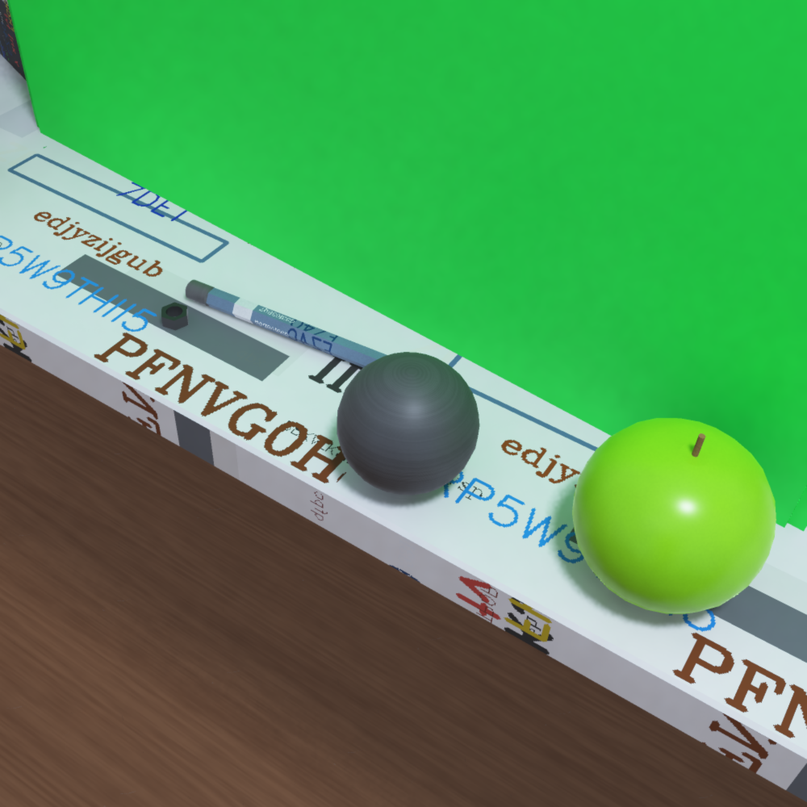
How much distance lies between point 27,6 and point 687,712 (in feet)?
1.663

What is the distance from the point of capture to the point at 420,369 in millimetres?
408

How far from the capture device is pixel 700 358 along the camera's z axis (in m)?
0.414

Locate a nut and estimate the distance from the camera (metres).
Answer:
[177, 314], 0.516 metres

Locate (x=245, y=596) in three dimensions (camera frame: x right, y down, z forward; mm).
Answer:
(-185, 227, 1166)

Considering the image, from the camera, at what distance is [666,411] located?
0.442m

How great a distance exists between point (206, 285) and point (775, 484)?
0.294 meters

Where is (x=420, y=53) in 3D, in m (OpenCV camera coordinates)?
(0.007, -0.146, 0.414)

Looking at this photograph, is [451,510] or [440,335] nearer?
[451,510]

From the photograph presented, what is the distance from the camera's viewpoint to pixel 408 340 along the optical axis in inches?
20.16

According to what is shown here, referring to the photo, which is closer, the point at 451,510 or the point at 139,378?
the point at 451,510

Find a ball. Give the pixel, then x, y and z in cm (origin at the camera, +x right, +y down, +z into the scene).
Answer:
(407, 423), at (0.2, 0.8, 39.8)

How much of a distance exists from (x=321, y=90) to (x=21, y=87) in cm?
31.4

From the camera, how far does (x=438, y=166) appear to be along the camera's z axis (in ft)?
1.454

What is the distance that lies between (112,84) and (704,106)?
34.8cm

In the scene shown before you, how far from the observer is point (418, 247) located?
1.575 ft

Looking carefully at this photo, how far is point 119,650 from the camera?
1108 mm

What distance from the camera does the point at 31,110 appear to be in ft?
2.140
